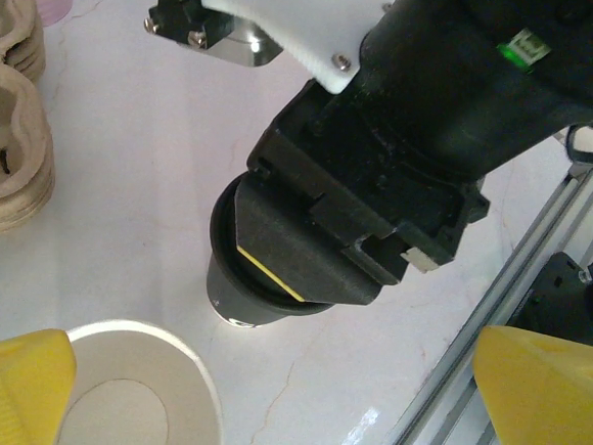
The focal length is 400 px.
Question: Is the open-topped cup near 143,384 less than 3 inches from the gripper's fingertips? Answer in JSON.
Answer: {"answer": false}

